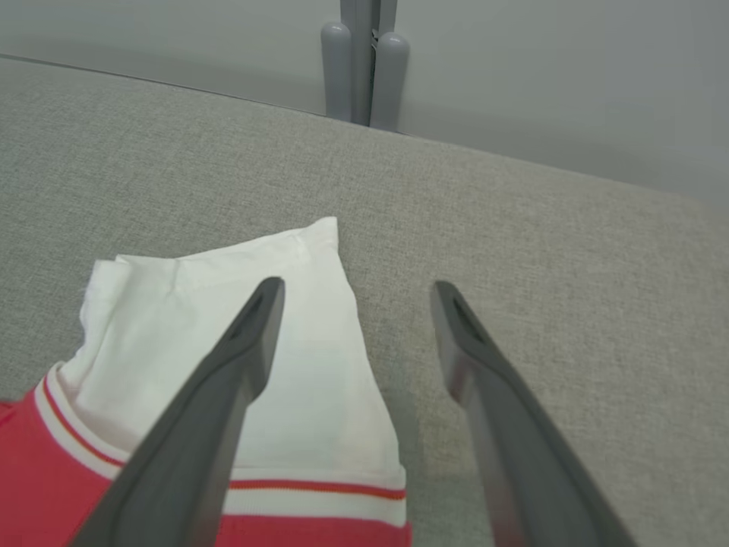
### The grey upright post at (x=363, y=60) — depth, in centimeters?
47.1 cm

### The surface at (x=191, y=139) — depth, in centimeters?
22.0 cm

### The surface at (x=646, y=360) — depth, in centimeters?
17.4 cm

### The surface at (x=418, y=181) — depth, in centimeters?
21.5 cm

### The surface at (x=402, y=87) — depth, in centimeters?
48.4 cm

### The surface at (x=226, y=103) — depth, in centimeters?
23.6 cm

